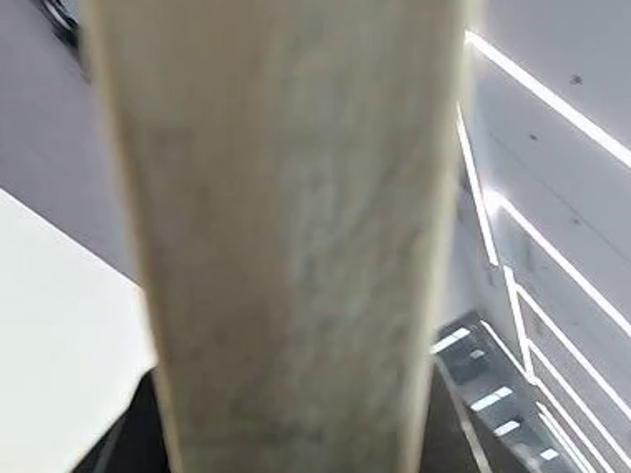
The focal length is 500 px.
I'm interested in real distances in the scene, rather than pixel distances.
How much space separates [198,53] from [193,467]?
0.133 ft

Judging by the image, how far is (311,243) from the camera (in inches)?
1.88

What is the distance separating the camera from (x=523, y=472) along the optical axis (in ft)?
0.189

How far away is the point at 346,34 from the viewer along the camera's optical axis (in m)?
0.044

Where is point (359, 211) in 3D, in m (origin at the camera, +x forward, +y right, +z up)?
(0.048, 0.004, 0.002)

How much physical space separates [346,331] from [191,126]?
0.024 metres

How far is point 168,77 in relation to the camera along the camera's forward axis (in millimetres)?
43

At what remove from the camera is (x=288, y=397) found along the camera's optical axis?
51mm

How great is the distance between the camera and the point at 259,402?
50 mm

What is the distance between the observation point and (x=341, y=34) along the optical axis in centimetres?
4.4

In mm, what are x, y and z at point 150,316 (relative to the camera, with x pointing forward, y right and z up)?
(49, -17, -8)

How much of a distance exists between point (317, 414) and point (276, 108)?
0.030m

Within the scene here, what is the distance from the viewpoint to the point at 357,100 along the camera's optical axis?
0.045 meters

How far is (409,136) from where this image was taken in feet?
0.153

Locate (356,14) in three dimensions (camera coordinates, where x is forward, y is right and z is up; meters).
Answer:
(0.044, 0.003, 0.017)

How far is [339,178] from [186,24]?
0.69 inches

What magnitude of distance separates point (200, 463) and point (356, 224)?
0.030 metres
